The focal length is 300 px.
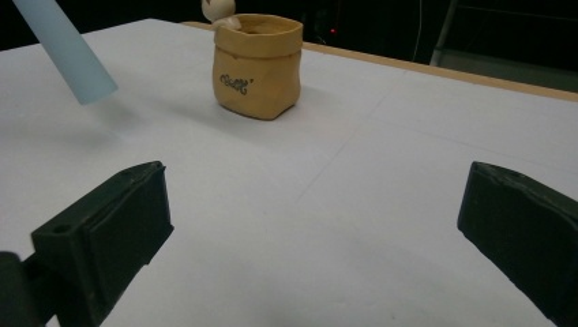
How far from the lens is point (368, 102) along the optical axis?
1.021ft

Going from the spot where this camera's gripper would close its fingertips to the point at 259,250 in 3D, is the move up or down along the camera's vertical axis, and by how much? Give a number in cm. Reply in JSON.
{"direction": "down", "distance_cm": 4.2}

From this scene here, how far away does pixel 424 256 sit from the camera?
0.16 m

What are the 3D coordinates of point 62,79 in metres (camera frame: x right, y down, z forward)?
(-0.267, -0.098, 0.347)

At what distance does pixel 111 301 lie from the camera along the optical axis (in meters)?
0.06

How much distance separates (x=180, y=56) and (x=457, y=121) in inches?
14.16

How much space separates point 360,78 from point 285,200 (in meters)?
0.23

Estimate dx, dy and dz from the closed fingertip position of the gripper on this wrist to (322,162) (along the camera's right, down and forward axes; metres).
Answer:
(0.017, -0.007, 0.115)

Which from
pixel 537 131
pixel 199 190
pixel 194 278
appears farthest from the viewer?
pixel 537 131

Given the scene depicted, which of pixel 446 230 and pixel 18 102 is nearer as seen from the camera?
pixel 446 230

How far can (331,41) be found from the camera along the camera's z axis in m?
1.86

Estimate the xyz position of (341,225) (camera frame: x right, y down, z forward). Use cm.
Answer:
(3.2, 3.8, 17.9)

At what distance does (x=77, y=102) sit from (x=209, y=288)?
0.868ft

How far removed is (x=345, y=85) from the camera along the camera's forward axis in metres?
0.35

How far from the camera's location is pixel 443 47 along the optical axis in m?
1.47

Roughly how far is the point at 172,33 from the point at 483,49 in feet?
4.84

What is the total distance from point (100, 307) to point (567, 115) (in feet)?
1.31

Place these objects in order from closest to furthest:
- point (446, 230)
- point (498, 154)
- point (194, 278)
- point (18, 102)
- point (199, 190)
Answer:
point (194, 278)
point (446, 230)
point (199, 190)
point (498, 154)
point (18, 102)

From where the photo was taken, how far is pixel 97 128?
261 mm

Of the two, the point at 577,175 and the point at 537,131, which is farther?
the point at 537,131

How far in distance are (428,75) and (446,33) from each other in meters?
1.30

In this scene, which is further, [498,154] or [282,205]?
[498,154]

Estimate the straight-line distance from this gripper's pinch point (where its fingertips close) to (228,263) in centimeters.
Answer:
7.6

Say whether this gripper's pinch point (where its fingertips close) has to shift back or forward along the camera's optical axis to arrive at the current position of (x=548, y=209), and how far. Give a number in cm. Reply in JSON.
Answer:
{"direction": "back", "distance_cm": 4.7}

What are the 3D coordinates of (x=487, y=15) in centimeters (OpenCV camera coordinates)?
(89.8, -66.6, 132.7)

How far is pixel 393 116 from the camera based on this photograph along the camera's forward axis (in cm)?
28.8

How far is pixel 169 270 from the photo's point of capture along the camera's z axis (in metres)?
0.15
